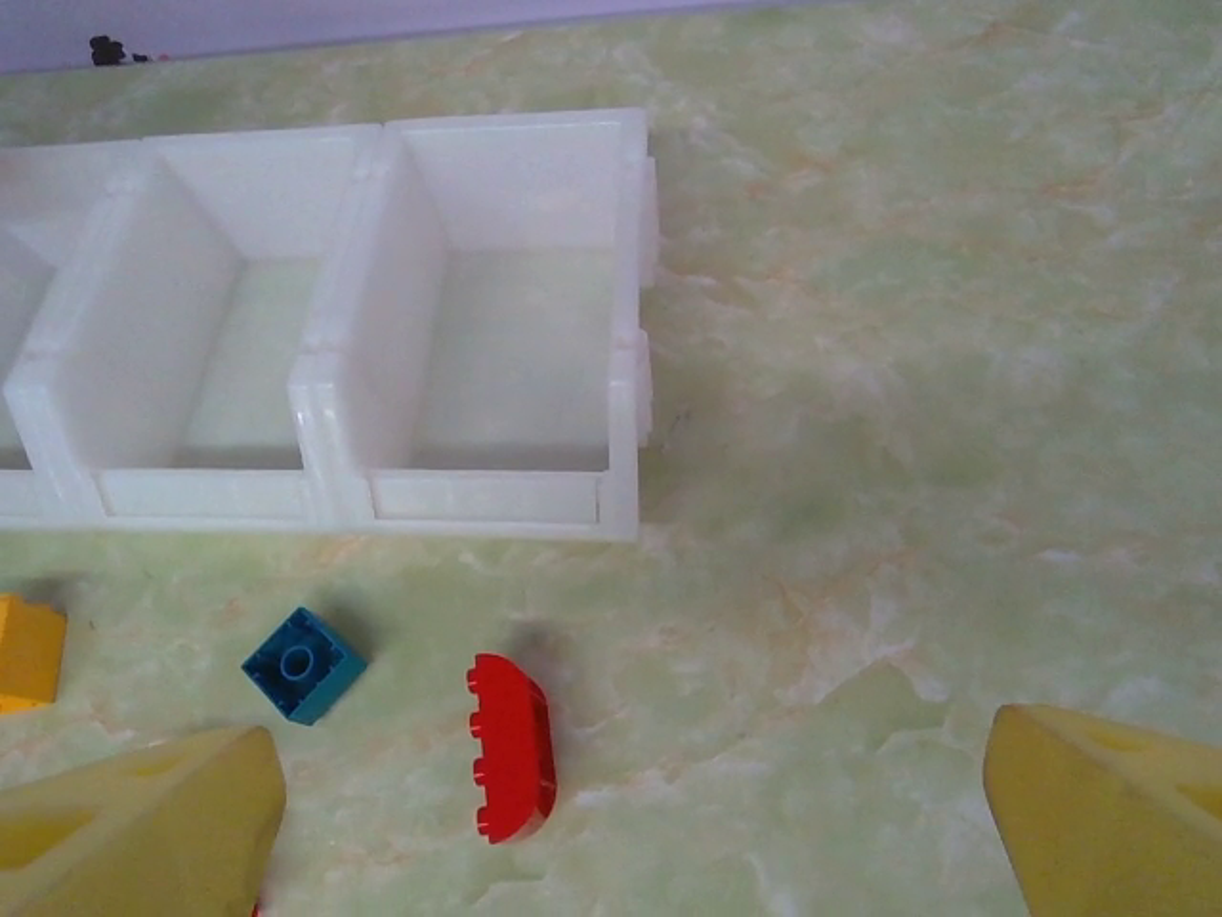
the depth at the orange brick at pixel <21, 650>, in millimetres?
305
Between the red curved lego at pixel <512, 744> and the small blue lego at pixel <304, 663>, which is nearer the lens?
red curved lego
Longest side of the red curved lego at pixel <512, 744> — how long, in millimetres?
57
What does the red curved lego at pixel <512, 744> measure across, in millimetres?
25
